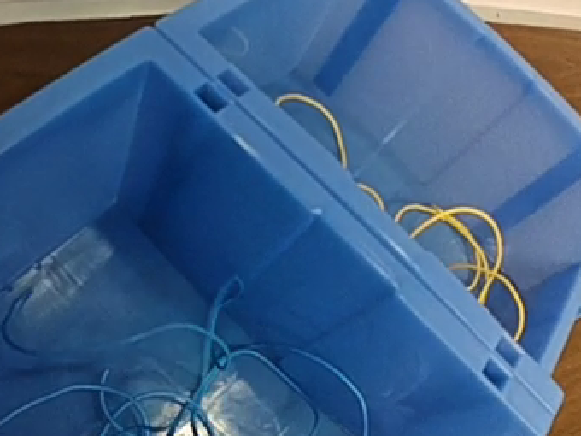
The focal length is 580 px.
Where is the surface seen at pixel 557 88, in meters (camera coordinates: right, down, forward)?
(0.247, -0.113, 0.480)

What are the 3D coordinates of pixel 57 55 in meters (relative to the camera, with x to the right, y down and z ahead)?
(-0.136, -0.095, 0.307)

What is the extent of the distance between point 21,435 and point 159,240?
111 millimetres

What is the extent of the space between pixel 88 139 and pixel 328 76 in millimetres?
190

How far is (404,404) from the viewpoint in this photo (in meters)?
0.22

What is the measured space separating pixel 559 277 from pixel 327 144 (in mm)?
162

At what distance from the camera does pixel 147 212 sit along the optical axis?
259mm

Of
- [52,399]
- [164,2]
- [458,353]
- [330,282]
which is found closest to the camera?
[458,353]

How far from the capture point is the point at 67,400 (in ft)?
0.75

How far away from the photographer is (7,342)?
228 millimetres

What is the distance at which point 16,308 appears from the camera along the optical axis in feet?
0.77

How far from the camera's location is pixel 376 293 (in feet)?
0.63

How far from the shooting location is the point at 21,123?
15.8 centimetres

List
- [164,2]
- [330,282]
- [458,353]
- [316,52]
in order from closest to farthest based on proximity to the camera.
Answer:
[458,353]
[330,282]
[316,52]
[164,2]

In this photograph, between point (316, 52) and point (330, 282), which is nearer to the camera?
point (330, 282)

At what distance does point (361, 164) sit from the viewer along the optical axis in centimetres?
34.5

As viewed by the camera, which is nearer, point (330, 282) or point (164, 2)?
point (330, 282)

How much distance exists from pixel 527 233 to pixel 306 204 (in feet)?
0.64

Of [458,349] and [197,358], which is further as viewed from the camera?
[197,358]

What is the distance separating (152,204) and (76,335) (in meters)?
0.07

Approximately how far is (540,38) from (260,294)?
42.3 centimetres

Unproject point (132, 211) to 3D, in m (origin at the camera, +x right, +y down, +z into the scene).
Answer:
(-0.075, -0.003, 0.267)

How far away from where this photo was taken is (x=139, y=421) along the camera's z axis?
23.8cm
